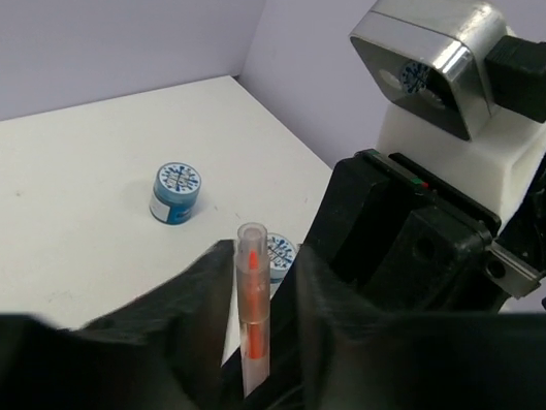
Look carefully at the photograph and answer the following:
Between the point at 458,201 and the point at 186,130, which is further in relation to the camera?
the point at 186,130

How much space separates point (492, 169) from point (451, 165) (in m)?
0.01

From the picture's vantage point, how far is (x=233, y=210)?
2.203ft

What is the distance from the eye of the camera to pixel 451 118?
0.13m

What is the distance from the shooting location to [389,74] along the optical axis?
0.442 feet

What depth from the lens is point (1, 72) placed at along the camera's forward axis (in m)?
0.57

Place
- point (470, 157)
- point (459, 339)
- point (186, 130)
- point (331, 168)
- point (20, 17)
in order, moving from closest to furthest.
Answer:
point (459, 339) → point (470, 157) → point (20, 17) → point (186, 130) → point (331, 168)

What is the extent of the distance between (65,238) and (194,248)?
171mm

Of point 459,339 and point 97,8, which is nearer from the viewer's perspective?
point 459,339

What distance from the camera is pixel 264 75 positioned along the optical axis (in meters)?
0.93

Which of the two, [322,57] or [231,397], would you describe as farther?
[322,57]

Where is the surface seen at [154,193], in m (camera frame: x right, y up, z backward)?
(-0.170, 0.016, -0.584)

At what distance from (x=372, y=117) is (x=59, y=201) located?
22.24 inches

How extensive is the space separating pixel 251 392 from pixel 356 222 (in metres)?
0.07

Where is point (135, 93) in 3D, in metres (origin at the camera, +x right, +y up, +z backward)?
(-0.262, 0.213, -0.778)

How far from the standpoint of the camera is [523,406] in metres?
0.03

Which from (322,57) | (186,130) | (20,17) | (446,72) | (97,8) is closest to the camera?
(446,72)

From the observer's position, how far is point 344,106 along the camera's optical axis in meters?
0.82

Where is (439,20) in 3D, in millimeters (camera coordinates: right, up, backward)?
(47, 52, -114)

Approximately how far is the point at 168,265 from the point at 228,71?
542 mm

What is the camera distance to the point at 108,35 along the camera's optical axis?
651 millimetres

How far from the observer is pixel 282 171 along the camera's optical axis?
0.78m

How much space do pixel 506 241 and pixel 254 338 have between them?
0.12 meters
